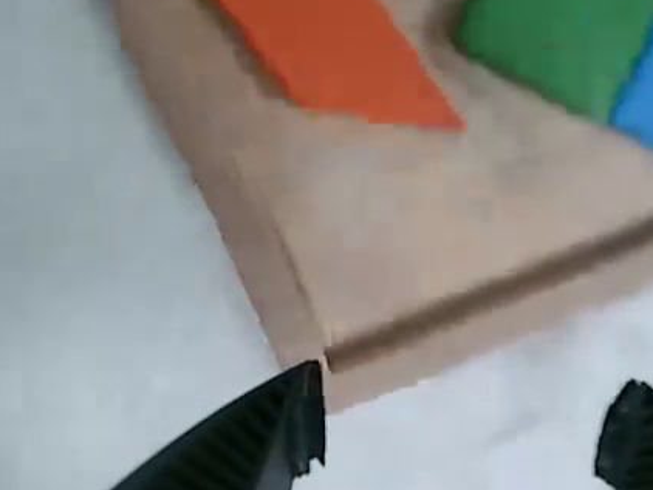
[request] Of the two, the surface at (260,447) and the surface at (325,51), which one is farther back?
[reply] the surface at (325,51)
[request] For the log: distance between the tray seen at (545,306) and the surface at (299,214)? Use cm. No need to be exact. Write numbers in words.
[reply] six centimetres
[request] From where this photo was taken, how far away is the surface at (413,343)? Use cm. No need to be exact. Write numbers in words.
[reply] sixteen centimetres
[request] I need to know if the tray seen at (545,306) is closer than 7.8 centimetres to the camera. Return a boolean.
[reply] false
